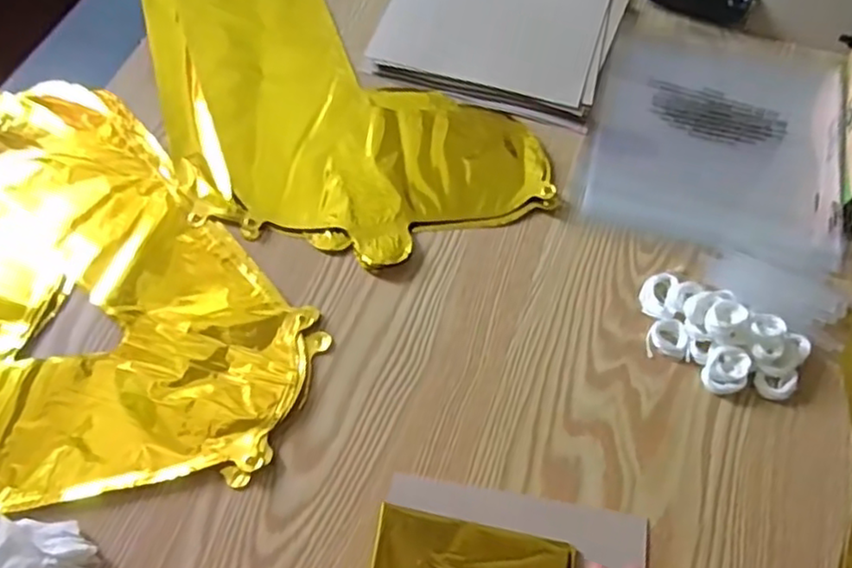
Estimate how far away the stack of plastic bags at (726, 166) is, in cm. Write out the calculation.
Edges: (582, 159), (842, 158)
Real size ≈ 22.3 cm
Size in the image = √((842 - 582)² + (159 - 158)²) = 260 px
Focal length ≈ 660 px
Distance from the camera = focal length × real size / size in the image = 660 × 22.3 / 260 = 56.6 cm
